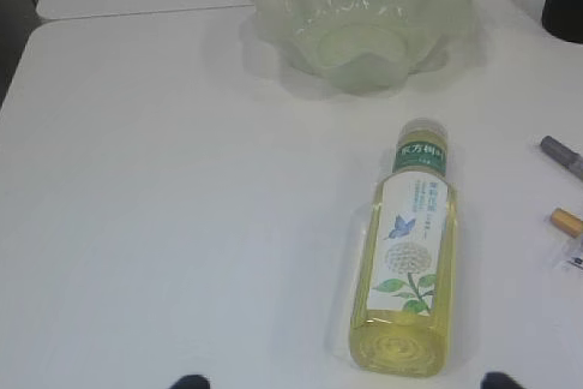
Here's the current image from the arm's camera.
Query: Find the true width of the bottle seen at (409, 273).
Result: 5.8 centimetres or so.
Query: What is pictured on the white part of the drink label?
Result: A blue butterfly and a white flower
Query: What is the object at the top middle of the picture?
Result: A pale green bowl
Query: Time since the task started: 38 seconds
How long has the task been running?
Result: 38 seconds
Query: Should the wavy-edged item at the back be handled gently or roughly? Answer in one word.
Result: Gently
